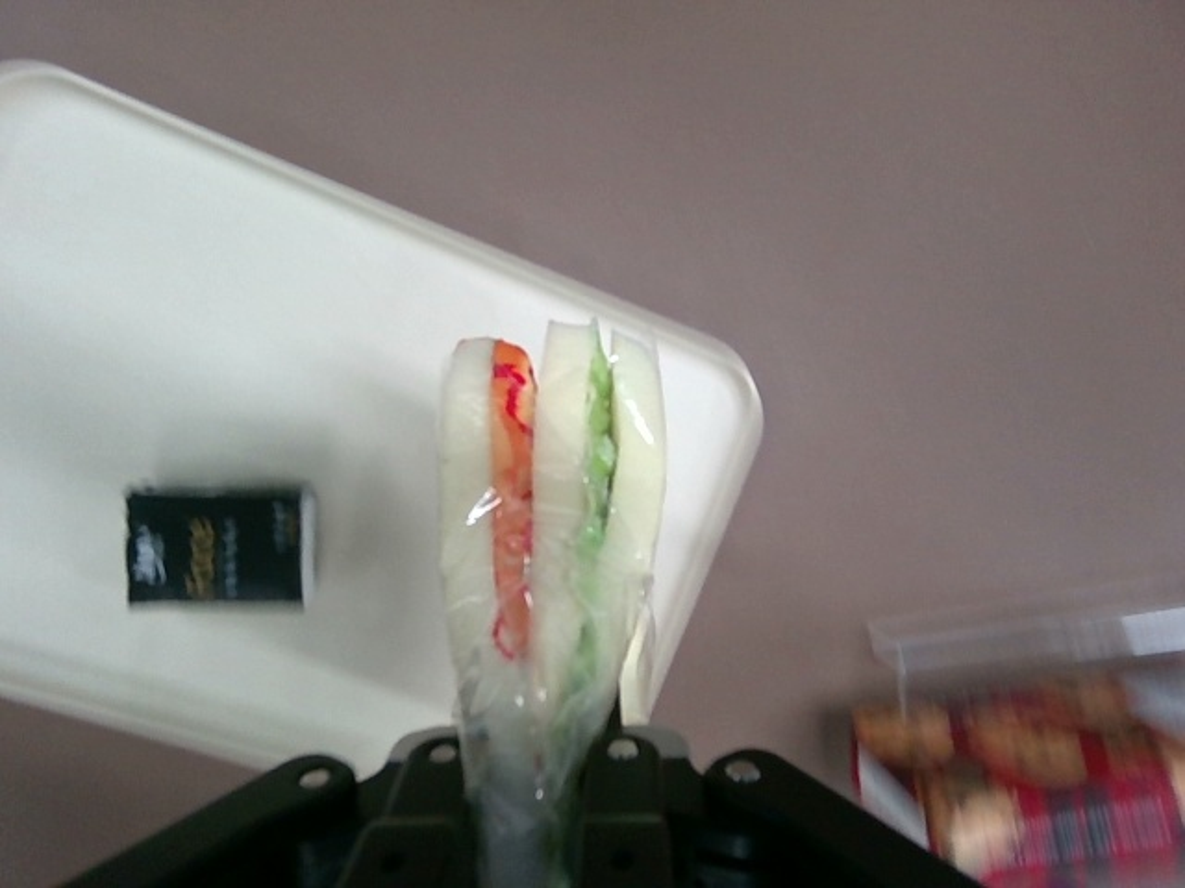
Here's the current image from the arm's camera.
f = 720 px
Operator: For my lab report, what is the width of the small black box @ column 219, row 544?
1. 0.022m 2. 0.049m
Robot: 2
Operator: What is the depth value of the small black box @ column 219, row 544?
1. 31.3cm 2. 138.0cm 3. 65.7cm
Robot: 1
